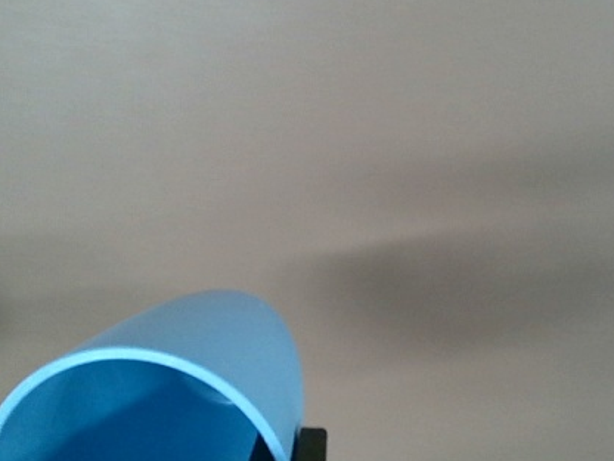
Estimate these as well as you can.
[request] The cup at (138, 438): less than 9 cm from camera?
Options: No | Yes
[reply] No
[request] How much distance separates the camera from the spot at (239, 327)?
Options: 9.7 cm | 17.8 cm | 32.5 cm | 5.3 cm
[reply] 17.8 cm
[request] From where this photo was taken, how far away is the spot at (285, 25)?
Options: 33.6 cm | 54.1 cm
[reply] 33.6 cm
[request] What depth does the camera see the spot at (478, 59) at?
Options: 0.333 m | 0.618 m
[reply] 0.333 m
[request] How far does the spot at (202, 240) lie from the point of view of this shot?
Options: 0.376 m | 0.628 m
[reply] 0.376 m
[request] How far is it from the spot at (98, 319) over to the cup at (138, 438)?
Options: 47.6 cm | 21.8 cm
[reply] 21.8 cm
